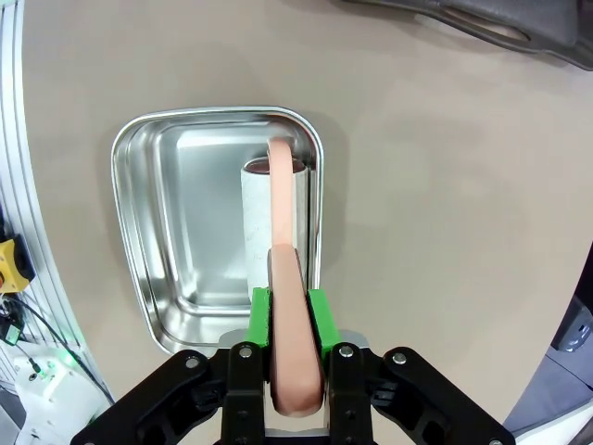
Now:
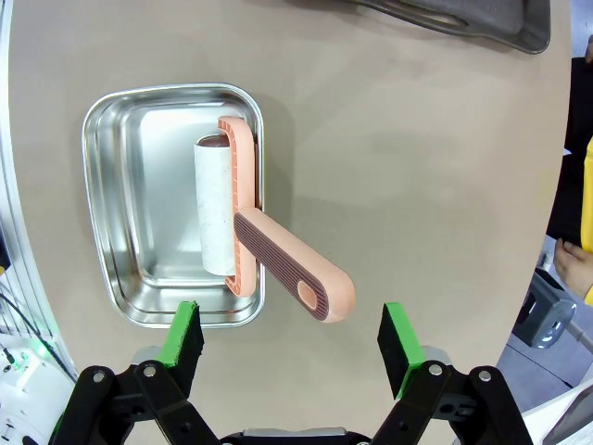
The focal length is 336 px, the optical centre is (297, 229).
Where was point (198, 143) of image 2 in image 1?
[246, 168]
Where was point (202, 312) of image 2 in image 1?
hidden
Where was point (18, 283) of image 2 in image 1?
[43, 294]
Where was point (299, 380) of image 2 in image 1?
hidden
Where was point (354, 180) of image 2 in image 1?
[409, 204]
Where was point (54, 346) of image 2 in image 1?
[81, 356]
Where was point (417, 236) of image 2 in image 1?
[468, 260]
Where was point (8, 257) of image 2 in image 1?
[33, 268]
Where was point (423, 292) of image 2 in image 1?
[470, 315]
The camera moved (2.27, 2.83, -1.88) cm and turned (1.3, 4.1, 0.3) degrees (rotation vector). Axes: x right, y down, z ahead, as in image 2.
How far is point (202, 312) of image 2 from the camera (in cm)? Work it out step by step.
Match in image 1: hidden, so can't triangulate
Depth ≈ 26.9 cm
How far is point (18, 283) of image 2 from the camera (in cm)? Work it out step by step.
Match in image 1: (43, 294)
Lens distortion: too large to triangulate
Depth ≈ 43.3 cm
